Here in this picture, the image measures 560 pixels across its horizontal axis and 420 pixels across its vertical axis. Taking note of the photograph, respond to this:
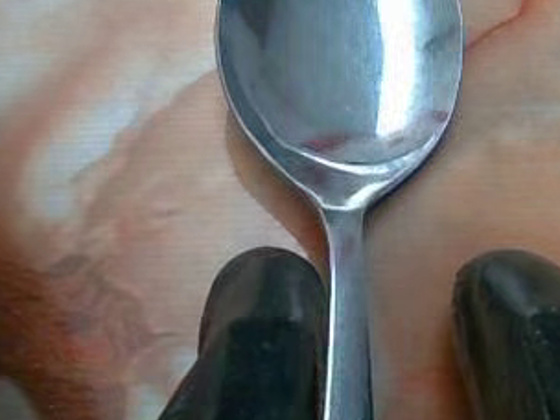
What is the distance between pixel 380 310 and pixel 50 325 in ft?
0.152

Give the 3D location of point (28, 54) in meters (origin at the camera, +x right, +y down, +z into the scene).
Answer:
(-0.044, -0.027, 0.134)

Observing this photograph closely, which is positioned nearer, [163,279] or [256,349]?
[256,349]

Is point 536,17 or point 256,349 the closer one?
point 256,349

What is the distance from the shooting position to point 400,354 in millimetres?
99

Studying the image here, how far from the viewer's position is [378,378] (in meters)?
0.097

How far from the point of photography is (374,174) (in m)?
0.119

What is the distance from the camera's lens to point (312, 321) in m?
0.090

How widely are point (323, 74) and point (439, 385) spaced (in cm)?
5.8

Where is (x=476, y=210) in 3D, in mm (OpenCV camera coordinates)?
(30, 0, 112)

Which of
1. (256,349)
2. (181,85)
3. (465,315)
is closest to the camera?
(256,349)

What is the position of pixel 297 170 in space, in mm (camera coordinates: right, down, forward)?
(3, -6, 121)

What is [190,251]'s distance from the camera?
0.360 feet

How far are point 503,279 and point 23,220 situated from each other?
0.071 metres

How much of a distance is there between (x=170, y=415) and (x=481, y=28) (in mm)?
91

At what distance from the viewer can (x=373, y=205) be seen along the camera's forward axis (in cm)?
11.7

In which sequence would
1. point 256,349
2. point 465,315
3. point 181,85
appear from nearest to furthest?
point 256,349 < point 465,315 < point 181,85

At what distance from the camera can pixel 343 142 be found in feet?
0.401

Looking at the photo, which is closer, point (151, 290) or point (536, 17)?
point (151, 290)

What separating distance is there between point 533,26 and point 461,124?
0.026 metres

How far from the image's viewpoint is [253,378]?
7.2cm

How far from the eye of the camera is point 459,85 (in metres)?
0.127

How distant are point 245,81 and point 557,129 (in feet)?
0.171
